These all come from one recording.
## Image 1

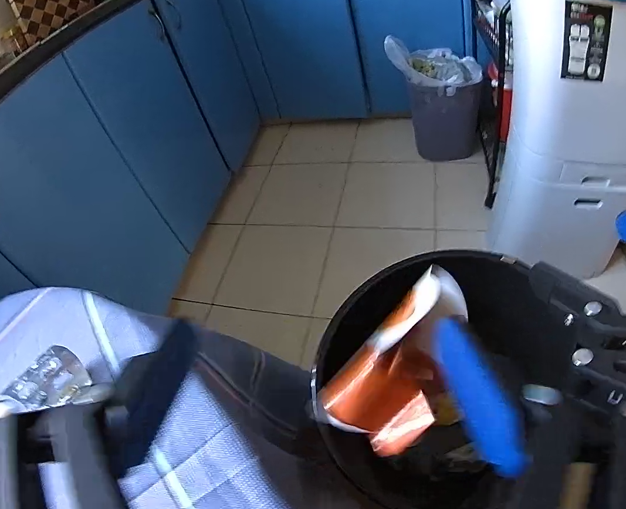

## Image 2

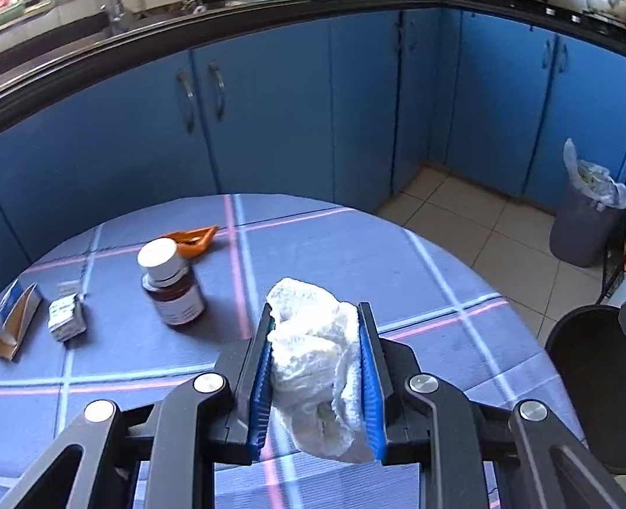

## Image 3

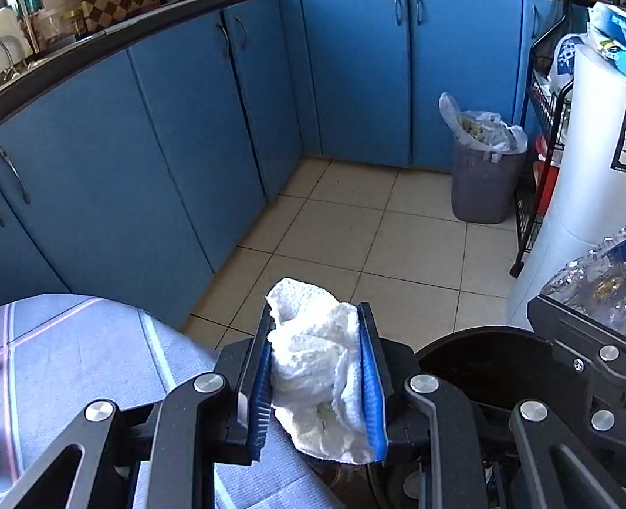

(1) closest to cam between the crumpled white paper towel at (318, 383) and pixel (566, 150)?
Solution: the crumpled white paper towel at (318, 383)
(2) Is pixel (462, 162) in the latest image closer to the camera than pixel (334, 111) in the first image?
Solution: yes
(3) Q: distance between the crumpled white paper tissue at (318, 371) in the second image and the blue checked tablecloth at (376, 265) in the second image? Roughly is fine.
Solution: 24 cm
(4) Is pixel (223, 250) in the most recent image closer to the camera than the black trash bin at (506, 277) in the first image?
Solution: no
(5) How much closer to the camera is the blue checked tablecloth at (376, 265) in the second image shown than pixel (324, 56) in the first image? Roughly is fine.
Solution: 83 cm
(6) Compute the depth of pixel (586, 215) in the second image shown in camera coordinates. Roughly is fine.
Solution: 96 cm
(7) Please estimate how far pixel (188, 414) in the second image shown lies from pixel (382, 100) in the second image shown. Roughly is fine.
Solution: 111 cm
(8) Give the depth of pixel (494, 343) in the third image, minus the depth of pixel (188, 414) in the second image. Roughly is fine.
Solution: 24 cm
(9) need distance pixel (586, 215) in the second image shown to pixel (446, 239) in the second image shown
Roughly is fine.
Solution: 53 cm
